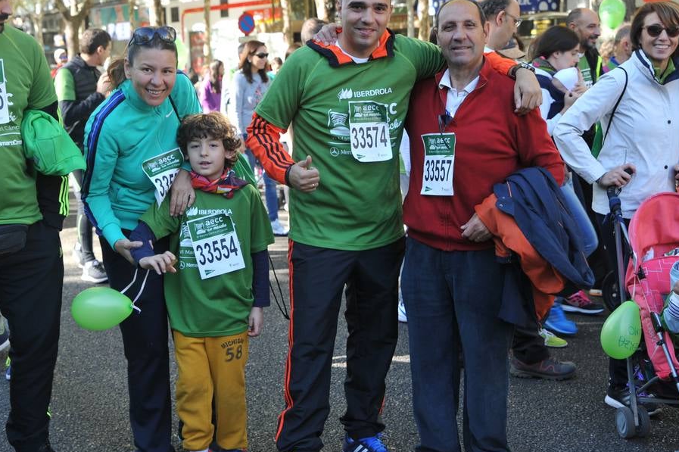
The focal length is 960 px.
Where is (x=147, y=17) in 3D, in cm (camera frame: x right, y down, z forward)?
(-989, -1071, 4877)

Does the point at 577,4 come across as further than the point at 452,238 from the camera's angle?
Yes

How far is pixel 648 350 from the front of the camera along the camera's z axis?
4.41m

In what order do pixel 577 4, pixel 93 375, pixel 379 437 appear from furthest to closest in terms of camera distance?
pixel 577 4 → pixel 93 375 → pixel 379 437

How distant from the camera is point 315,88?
3954mm

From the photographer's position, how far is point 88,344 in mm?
6500

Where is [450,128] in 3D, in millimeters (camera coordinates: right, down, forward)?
(457, -402, 3964)

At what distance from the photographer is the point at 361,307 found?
421 centimetres

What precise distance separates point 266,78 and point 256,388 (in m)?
5.85

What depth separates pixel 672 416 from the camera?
16.2 feet

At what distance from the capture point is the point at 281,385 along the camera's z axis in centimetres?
556

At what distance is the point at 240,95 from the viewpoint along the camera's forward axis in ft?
34.2

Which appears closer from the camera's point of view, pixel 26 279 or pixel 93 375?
pixel 26 279

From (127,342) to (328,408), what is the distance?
92 cm

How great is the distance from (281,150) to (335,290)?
2.07 feet

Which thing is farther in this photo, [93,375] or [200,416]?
[93,375]

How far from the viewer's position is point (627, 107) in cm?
476

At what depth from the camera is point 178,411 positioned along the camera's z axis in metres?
4.19

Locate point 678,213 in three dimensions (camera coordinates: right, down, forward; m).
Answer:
(1.61, -0.06, 4.62)

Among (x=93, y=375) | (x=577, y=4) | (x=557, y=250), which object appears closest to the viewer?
(x=557, y=250)

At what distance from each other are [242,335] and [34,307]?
89 cm

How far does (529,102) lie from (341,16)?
834 millimetres

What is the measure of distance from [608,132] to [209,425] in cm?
243
